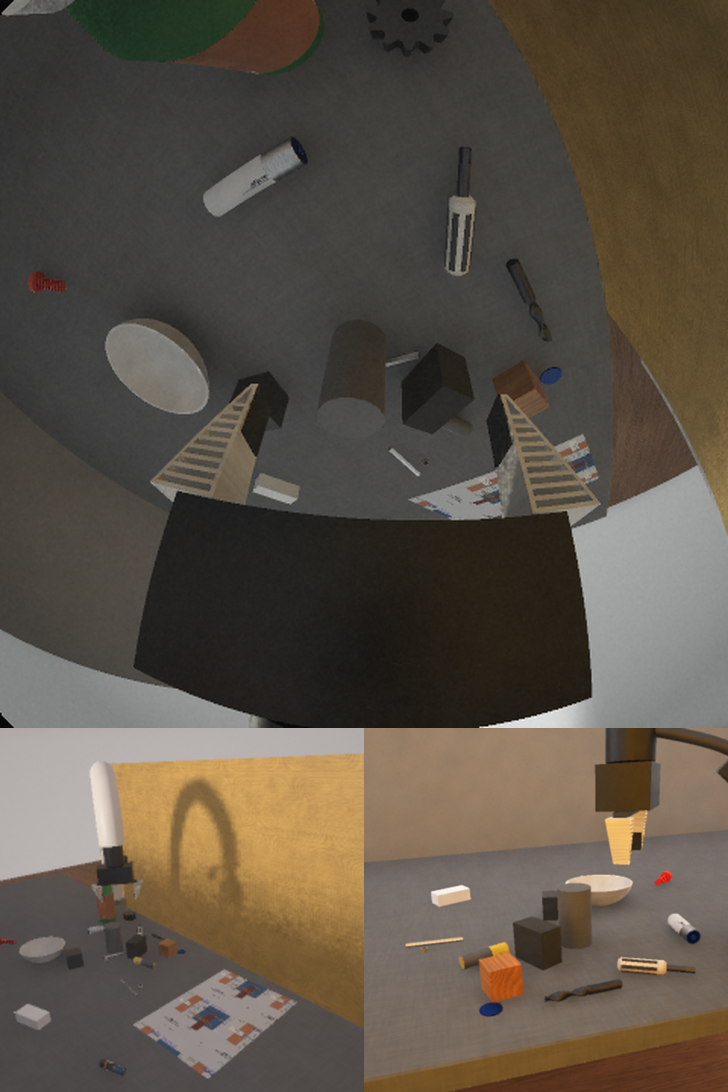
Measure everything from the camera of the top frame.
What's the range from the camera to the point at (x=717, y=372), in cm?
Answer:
39.1cm
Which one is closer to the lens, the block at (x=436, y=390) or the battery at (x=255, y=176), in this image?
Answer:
the battery
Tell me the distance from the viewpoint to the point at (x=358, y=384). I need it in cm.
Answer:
20.9cm
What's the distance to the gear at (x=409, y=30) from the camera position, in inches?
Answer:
3.9in
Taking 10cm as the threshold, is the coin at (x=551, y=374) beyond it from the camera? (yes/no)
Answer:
yes
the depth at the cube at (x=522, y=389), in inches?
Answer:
10.3in
